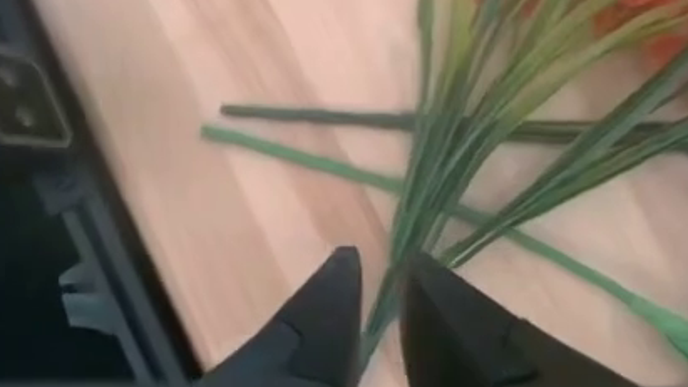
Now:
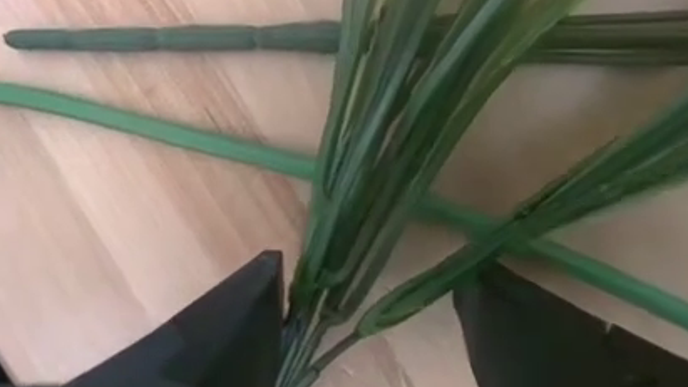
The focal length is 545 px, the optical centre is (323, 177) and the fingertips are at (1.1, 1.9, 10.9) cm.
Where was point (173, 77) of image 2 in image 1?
[309, 135]
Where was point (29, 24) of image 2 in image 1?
[233, 102]
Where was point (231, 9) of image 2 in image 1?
[340, 104]
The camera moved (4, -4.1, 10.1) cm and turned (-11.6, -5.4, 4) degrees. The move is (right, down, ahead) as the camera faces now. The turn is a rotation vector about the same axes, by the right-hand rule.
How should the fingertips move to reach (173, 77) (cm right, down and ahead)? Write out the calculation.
Same point in image 1: (309, 135)
Lens distortion: small
Without the rotation = (309, 135) rotated by (11.6, 5.4, -4) degrees = (354, 20)
Parallax in x = 354 − 173 = 181 px
Pixels from centre = 354 − 323 = 31 px
Depth = (focal length × move right − pixels from centre × move ahead) ÷ parallax = (545 × 4 − 31 × 10.1) ÷ 181 = (2180 − 313.1) ÷ 181 = 1866.9 ÷ 181 = 10.3 cm
Right of the camera = (x − centre x) × depth ÷ focal length = (173 − 323) × 10.3 ÷ 545 = -2.8 cm
Down from the camera = (y − centre y) × depth ÷ focal length = (77 − 177) × 10.3 ÷ 545 = -1.9 cm
From the fingertips = (right, down, depth) − fingertips = (-2.8, -1.9, 10.3) − (1.1, 1.9, 10.9) = (-3.9, -3.8, -0.6) cm
Between the fingers? no
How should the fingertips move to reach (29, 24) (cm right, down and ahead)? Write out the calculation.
Same point in image 1: (233, 102)
Lens distortion: small
Without the rotation = (233, 102) rotated by (11.6, 5.4, -4) degrees = (273, -9)
Parallax in x = 273 − 29 = 244 px
Pixels from centre = 273 − 323 = -50 px
Depth = (focal length × move right − pixels from centre × move ahead) ÷ parallax = (545 × 4 − (-50) × 10.1) ÷ 244 = (2180 − (-505)) ÷ 244 = 2685 ÷ 244 = 11.0 cm
Right of the camera = (x − centre x) × depth ÷ focal length = (29 − 323) × 11.0 ÷ 545 = -5.9 cm
Down from the camera = (y − centre y) × depth ÷ focal length = (24 − 177) × 11.0 ÷ 545 = -3.1 cm
From the fingertips = (right, down, depth) − fingertips = (-5.9, -3.1, 11.0) − (1.1, 1.9, 10.9) = (-7.0, -5.0, 0.1) cm
Between the fingers? no
